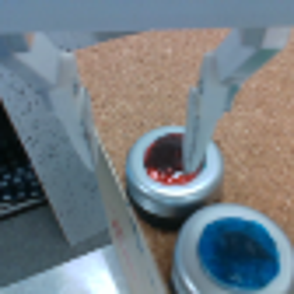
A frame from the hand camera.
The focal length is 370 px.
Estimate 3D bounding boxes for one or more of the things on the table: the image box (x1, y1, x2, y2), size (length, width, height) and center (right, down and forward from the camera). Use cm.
- silver jar with red top: [126, 126, 224, 220], [6.4, 6.0, 4.1], [1.9, 2.3, 25.8] cm

